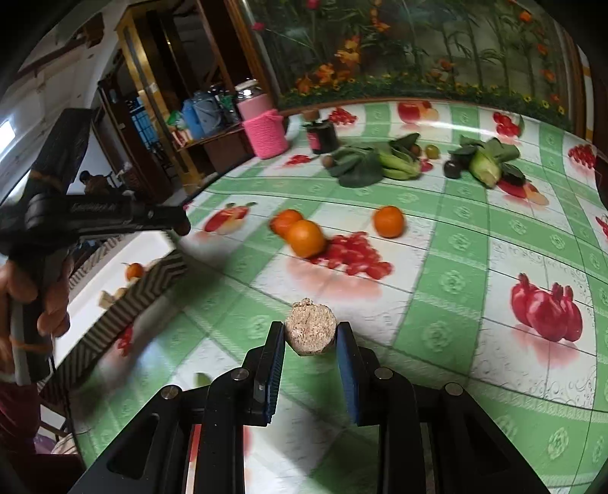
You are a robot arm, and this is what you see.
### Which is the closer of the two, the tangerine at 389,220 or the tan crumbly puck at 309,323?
the tan crumbly puck

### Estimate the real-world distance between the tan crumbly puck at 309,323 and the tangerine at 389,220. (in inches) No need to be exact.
5 inches

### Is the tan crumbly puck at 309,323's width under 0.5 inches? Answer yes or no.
no

